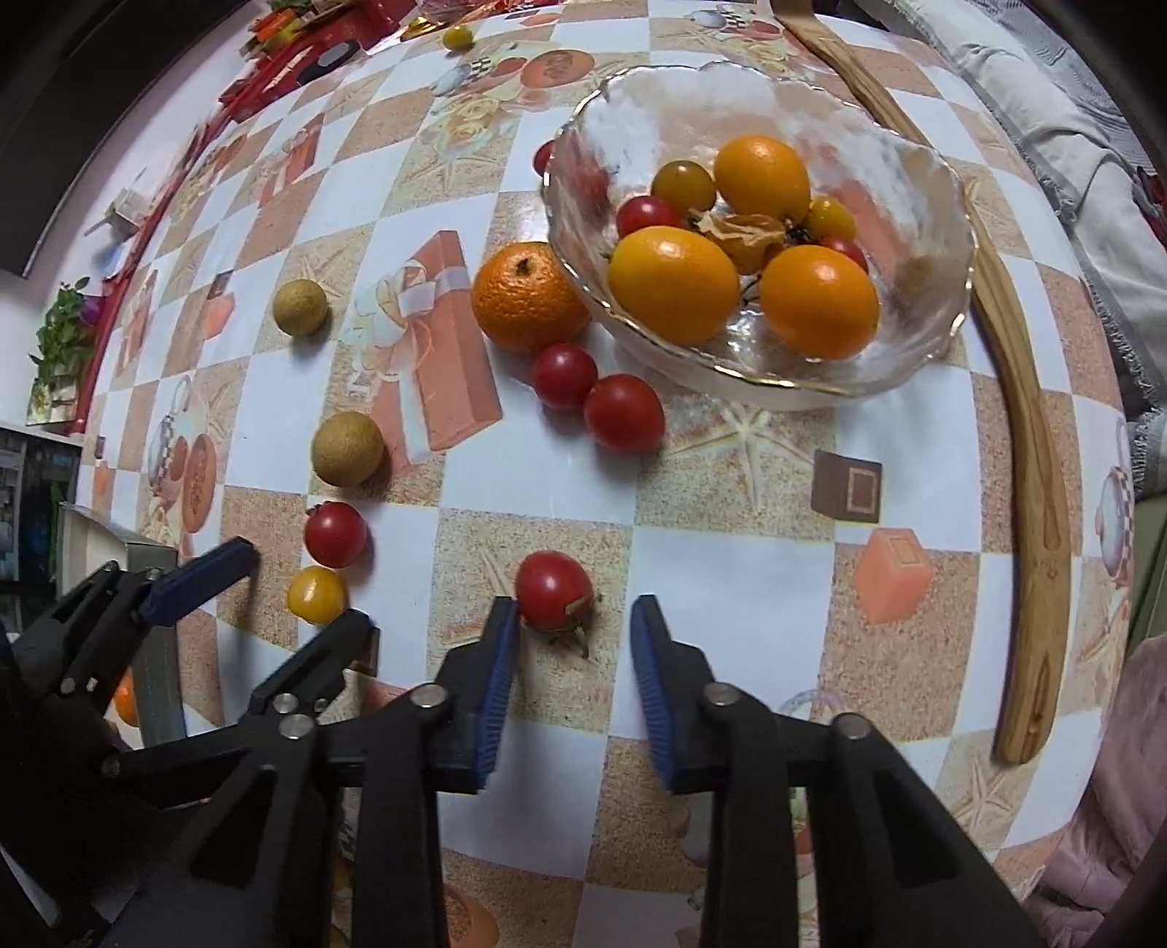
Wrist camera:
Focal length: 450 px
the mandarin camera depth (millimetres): 118
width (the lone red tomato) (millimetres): 22
